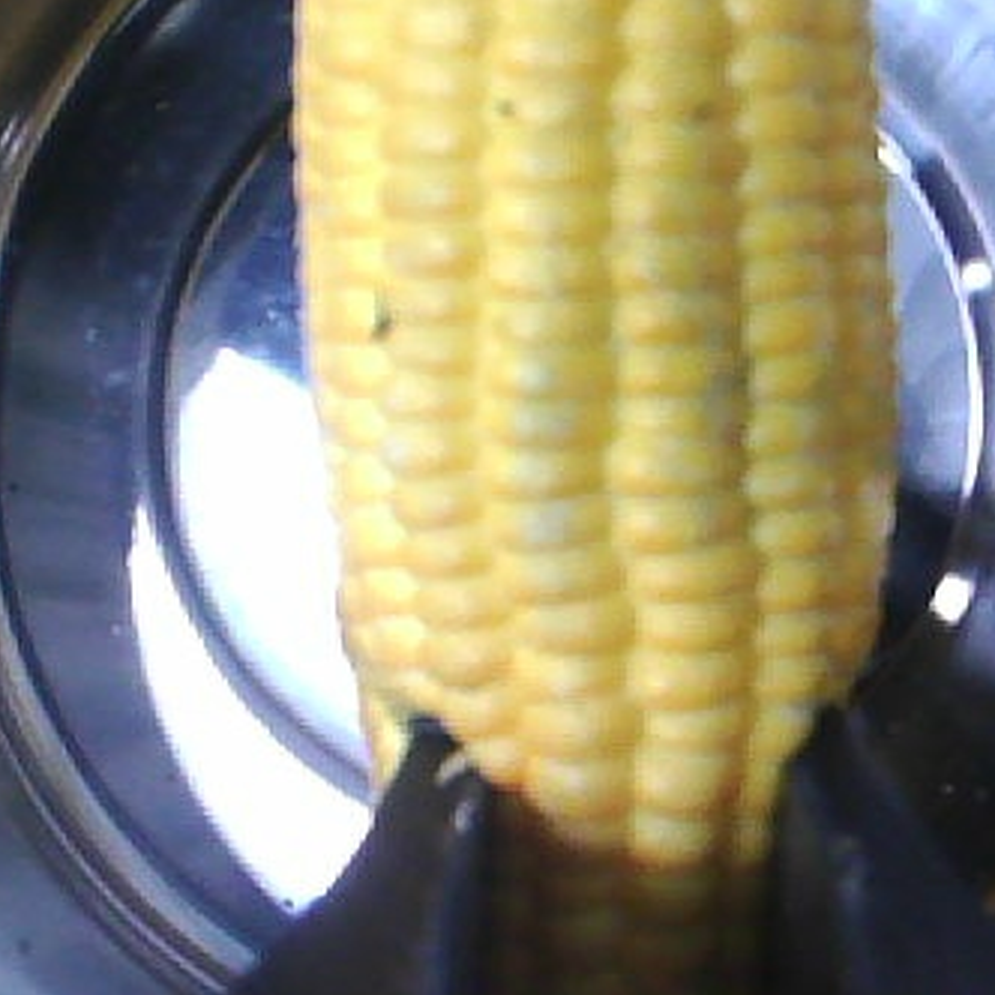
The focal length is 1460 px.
- gripper-frame in-plane gripper move to the corn @ (x=600, y=265) (mm; positive means left and up): (1, 49)
